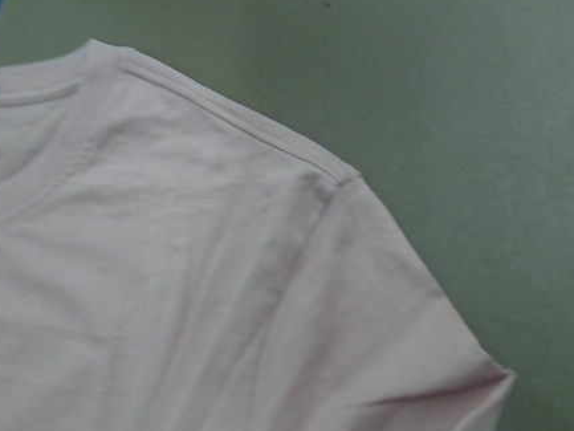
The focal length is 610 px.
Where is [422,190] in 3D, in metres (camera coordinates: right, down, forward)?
(0.058, -0.011, 0.259)

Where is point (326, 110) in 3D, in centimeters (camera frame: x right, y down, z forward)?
(1.8, -4.8, 28.2)

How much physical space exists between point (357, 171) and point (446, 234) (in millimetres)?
48

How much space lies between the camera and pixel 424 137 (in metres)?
0.267

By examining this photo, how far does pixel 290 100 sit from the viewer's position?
28.8 cm

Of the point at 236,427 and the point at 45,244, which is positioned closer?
the point at 236,427

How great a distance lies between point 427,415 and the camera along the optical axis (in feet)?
0.743

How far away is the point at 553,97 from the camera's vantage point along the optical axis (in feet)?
0.857

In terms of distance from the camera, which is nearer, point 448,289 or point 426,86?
point 448,289

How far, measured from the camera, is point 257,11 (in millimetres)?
310

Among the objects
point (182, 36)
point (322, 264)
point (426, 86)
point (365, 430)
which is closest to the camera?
point (365, 430)

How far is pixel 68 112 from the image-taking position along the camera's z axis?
0.311m

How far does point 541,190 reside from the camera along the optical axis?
9.76 inches

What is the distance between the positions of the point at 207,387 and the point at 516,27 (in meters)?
0.209

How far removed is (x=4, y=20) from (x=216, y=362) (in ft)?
0.742

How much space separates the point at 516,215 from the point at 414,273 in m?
0.048

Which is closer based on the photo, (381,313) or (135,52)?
(381,313)

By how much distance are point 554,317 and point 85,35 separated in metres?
0.265

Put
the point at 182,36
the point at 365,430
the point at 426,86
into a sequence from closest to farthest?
the point at 365,430 < the point at 426,86 < the point at 182,36

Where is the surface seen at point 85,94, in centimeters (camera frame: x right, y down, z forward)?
(-10.0, -6.0, 31.2)

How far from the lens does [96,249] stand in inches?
11.05

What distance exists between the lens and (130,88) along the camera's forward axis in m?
0.308

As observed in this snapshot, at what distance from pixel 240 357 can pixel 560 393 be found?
0.405 feet
